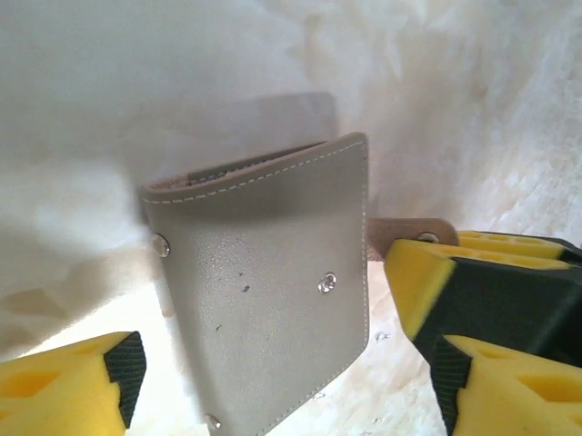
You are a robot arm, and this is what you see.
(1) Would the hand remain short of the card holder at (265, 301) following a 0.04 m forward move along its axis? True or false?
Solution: false
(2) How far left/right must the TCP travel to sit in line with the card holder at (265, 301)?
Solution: Maybe 0.008 m left.
